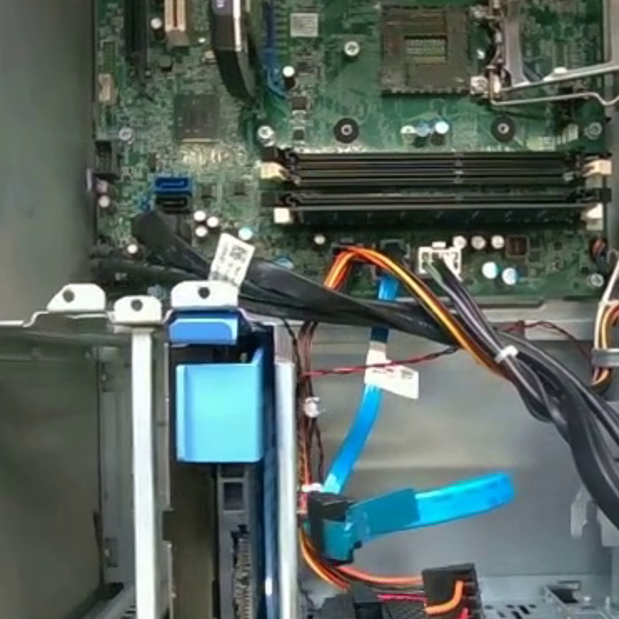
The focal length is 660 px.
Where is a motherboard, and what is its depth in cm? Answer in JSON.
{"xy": [306, 112], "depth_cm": 31.5}
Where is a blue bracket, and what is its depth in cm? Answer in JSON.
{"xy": [406, 509], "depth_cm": 21.1}
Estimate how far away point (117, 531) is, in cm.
33.2
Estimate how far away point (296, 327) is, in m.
0.27
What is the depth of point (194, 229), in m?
0.31
